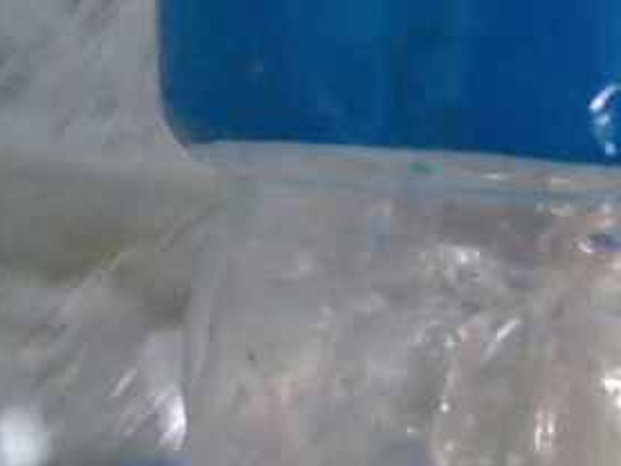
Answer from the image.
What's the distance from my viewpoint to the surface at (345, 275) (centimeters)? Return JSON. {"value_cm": 6.9}
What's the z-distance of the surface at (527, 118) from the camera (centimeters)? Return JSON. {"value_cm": 6.0}
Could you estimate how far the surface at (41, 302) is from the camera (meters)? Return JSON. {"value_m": 0.510}
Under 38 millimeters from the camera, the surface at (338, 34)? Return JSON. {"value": false}
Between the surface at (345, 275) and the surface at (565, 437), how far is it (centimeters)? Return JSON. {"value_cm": 2.1}
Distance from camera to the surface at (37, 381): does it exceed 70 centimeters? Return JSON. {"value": false}
